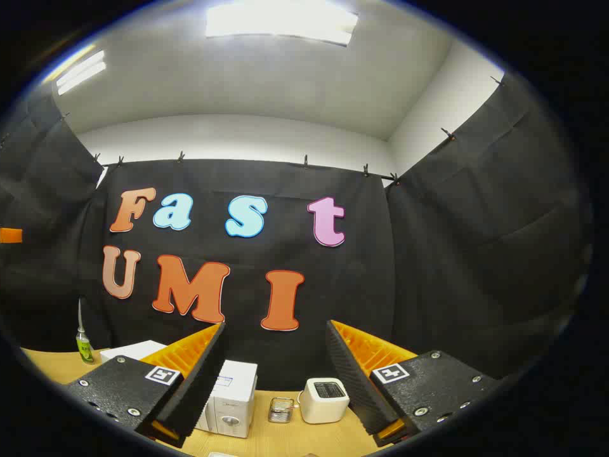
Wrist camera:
Could you estimate how much farther the point at 422,138 is from the camera than the point at 291,216?
Answer: My estimate is 642 mm.
Camera distance of the point at 410,143?
Answer: Looks like 1822 mm.
In the actual world, the point at 221,133 is how far from the point at 410,143?
Answer: Roughly 2106 mm.
Of the point at 146,272 and the point at 391,207, which lies nearer to the camera?
Answer: The point at 146,272, it seems.
What's the depth to the point at 285,226?
Answer: It's about 908 mm away.
Quick one: depth of the point at 221,133?
Answer: I'd estimate 1928 mm.
